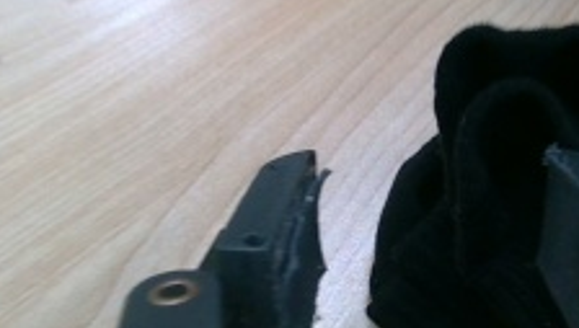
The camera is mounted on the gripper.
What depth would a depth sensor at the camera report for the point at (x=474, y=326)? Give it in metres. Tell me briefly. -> Somewhere near 0.108 m.
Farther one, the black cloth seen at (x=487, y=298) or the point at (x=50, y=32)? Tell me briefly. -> The point at (x=50, y=32) is further away.
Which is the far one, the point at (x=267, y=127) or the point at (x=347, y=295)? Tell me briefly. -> The point at (x=267, y=127) sits farther back.
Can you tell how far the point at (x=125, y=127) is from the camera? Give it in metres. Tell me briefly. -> 0.186 m or so.
